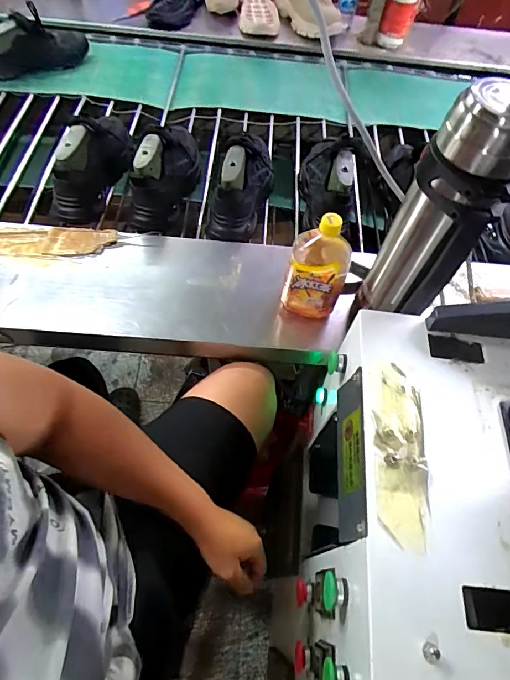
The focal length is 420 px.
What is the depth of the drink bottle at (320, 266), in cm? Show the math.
Edge pixels: (332, 213), (307, 318)
True span ≈ 17.5 cm
Span in the image = √((332 - 307)² + (318 - 213)²) = 108 px
Depth = focal length · true span / span in the image = 420 · 17.5 / 108 = 68.1 cm
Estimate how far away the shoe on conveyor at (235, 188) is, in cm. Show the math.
Edge pixels: (256, 136), (228, 241)
True span ≈ 22.6 cm
Span in the image = √((256 - 228)² + (241 - 136)²) = 109 px
Depth = focal length · true span / span in the image = 420 · 22.6 / 109 = 87.1 cm
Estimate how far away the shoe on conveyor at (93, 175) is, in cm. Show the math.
Edge pixels: (100, 117), (82, 227)
True span ≈ 23.1 cm
Span in the image = √((100 - 82)² + (227 - 117)²) = 111 px
Depth = focal length · true span / span in the image = 420 · 23.1 / 111 = 87.4 cm
